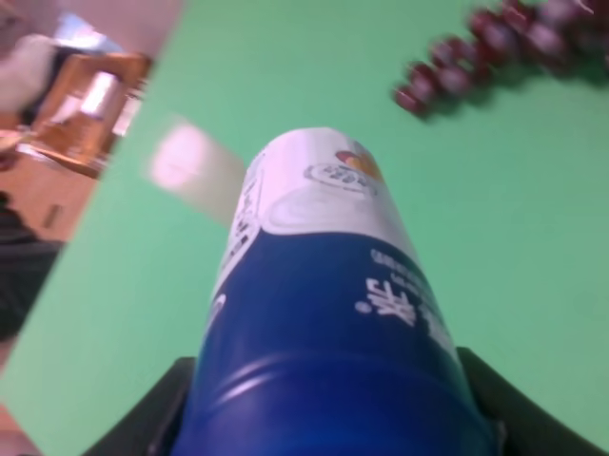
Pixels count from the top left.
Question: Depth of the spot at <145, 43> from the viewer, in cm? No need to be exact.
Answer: 108 centimetres.

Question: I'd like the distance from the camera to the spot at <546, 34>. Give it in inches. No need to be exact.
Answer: 14 inches.

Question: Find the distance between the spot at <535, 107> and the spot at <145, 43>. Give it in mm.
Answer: 858 millimetres.

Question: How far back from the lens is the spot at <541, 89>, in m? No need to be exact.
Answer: 0.41 metres.

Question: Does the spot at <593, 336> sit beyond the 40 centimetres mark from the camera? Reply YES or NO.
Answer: NO.

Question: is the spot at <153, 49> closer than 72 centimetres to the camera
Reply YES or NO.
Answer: NO.

